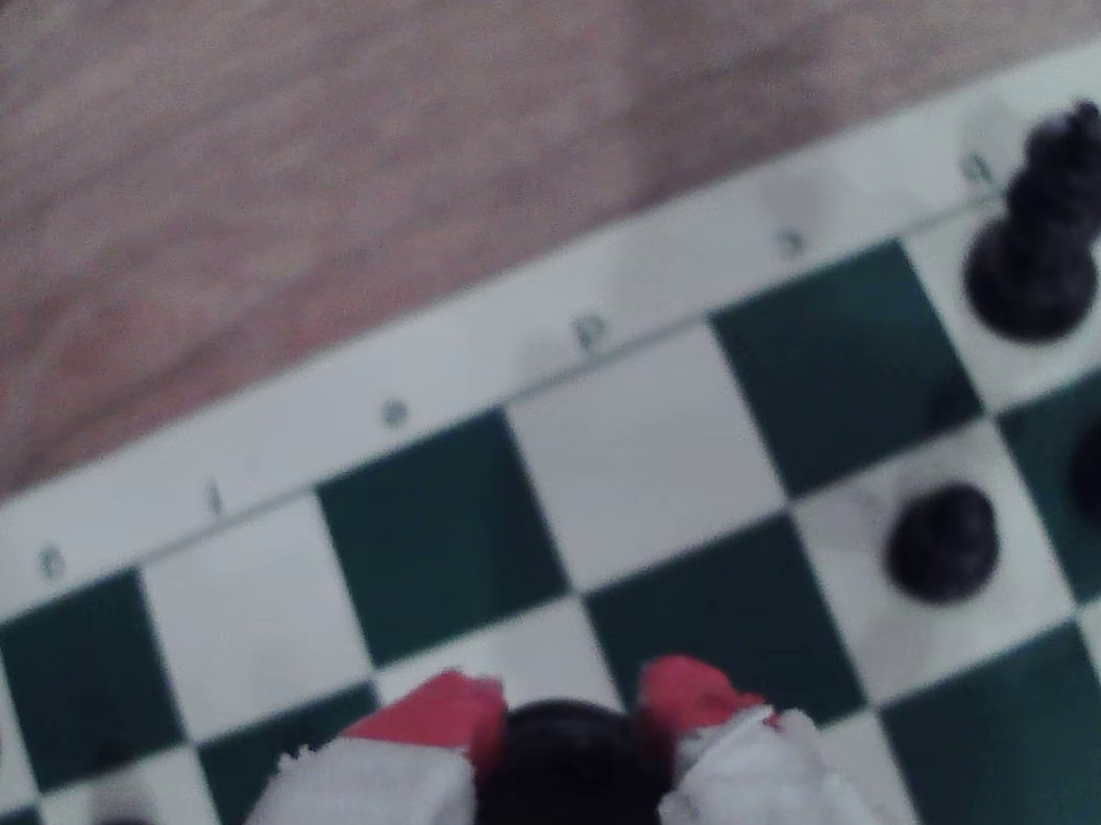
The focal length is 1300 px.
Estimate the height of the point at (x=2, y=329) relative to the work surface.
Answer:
The point at (x=2, y=329) is 0.0 cm above the work surface.
